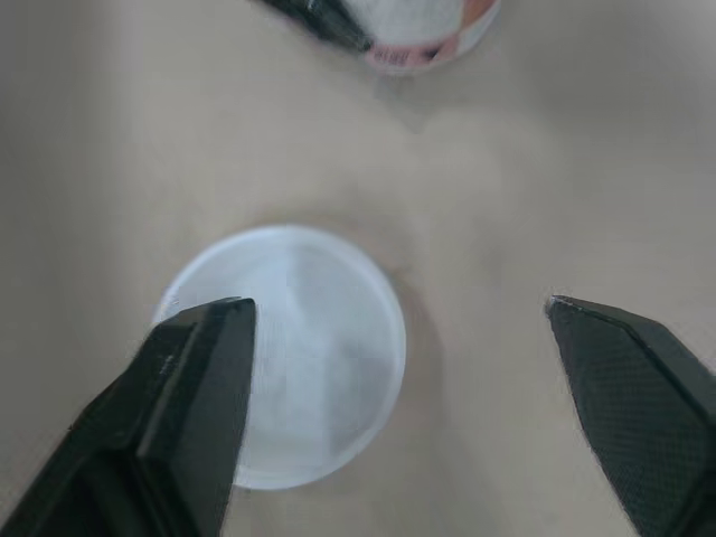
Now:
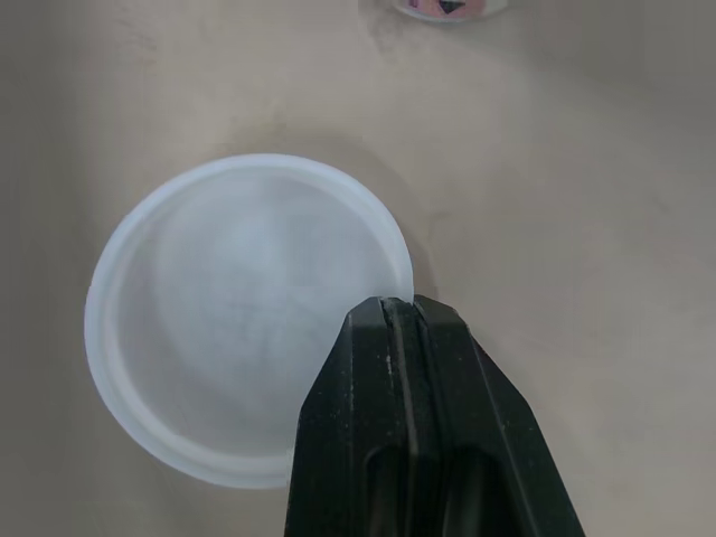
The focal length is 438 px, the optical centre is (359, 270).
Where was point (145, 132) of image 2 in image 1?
[179, 245]
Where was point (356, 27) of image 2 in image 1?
[331, 135]
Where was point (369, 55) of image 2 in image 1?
[345, 153]
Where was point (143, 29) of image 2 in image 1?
[173, 171]
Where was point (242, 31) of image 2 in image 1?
[245, 157]
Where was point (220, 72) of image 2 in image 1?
[231, 189]
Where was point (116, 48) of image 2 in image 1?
[154, 188]
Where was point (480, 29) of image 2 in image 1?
[431, 115]
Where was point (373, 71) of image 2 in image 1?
[349, 164]
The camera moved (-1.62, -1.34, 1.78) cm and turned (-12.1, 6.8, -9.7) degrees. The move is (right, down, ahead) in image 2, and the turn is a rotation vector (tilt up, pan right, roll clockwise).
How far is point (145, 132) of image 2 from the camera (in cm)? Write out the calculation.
Same point in image 1: (179, 245)
Lens distortion: small
Without the rotation = (179, 245) rotated by (12.1, -6.8, 9.7) degrees = (121, 107)
Disparity in y = 107 - 132 = -25 px
Pixels from centre = 107 - 270 = -163 px
Depth = (focal length × move down - pixels from centre × move ahead) / disparity = (438 × (-1.34) - (-163) × 1.78) / (-25) = (-586.92 - (-290.14)) / (-25) = -296.78 / (-25) = 11.9 cm
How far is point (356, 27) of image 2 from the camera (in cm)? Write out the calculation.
Same point in image 1: (331, 135)
Lens distortion: small
Without the rotation = (331, 135) rotated by (12.1, -6.8, 9.7) degrees = (307, 15)
Disparity in x = 307 - 356 = -49 px
Pixels from centre = 307 - 359 = -52 px
Depth = (focal length × move right - pixels from centre × move ahead) / disparity = (438 × (-1.62) - (-52) × 1.78) / (-49) = (-709.56 - (-92.56)) / (-49) = -617 / (-49) = 12.6 cm
